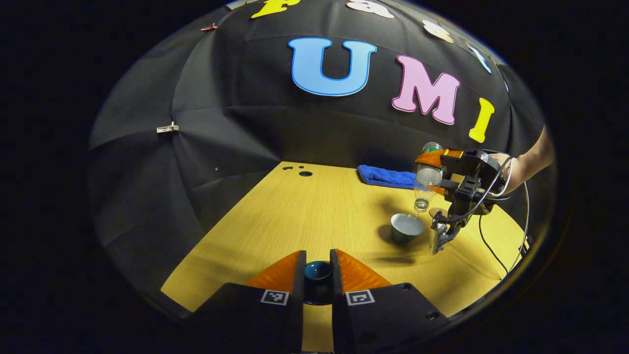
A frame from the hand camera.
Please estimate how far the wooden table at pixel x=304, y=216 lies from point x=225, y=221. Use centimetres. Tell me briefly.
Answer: 20.3 centimeters or so.
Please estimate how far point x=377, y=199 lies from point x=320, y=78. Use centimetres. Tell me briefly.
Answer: 53.4 centimeters or so.
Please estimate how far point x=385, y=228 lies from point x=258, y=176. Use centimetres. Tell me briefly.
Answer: 65.4 centimeters or so.
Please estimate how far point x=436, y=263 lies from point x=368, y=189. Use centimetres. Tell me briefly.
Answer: 39.6 centimeters or so.
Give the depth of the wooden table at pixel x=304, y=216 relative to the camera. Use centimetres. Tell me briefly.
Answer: Maybe 39.4 centimeters.
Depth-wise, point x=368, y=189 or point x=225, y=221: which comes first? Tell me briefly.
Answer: The nearer one is point x=225, y=221.
